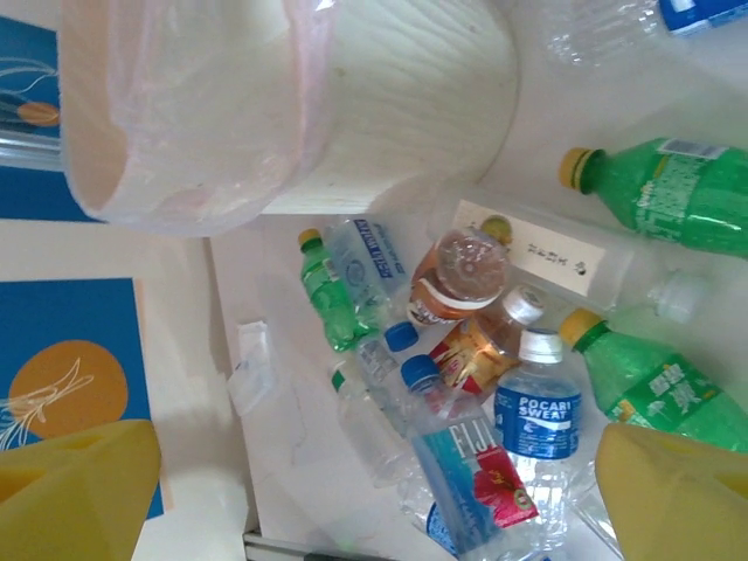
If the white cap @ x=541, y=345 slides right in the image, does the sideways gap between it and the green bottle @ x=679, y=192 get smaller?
Yes.
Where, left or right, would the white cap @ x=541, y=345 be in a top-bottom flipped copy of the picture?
Right.
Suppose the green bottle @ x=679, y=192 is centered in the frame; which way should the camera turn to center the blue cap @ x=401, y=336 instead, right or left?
Left.
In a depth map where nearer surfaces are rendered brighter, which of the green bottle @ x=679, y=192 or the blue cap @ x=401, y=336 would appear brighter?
The green bottle.
